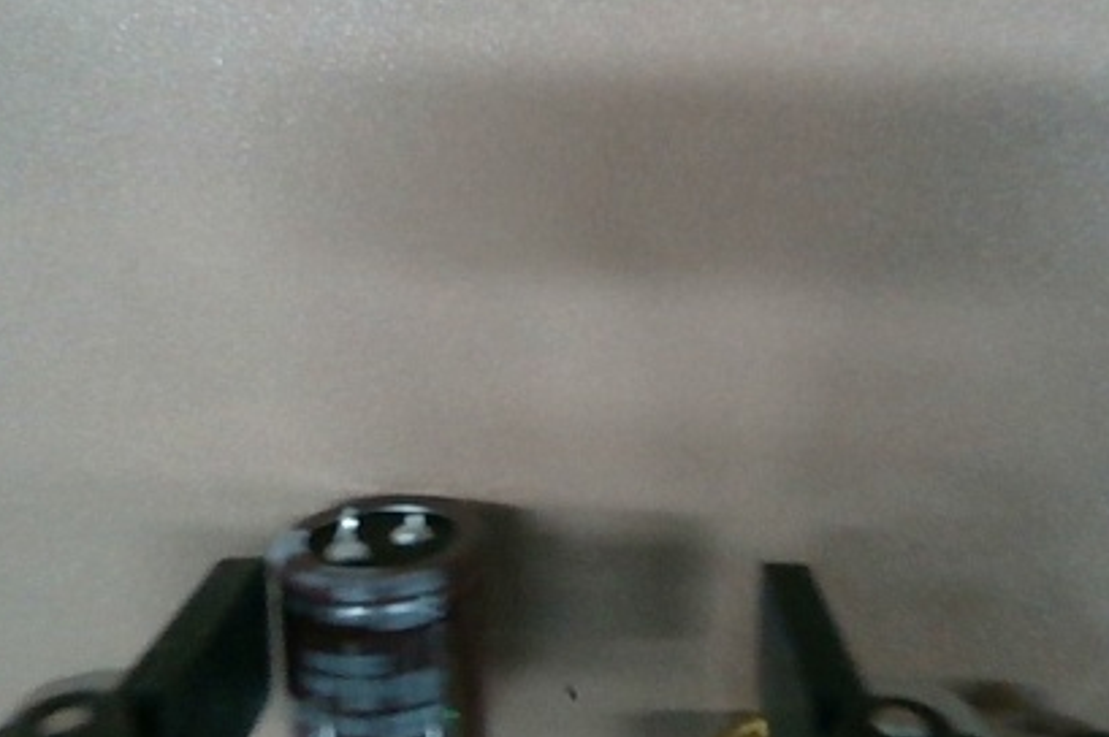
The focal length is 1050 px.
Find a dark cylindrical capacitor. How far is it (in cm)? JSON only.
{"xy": [372, 581], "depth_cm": 14.0}
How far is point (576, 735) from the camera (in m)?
0.17
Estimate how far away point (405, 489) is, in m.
0.17
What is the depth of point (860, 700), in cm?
11.7
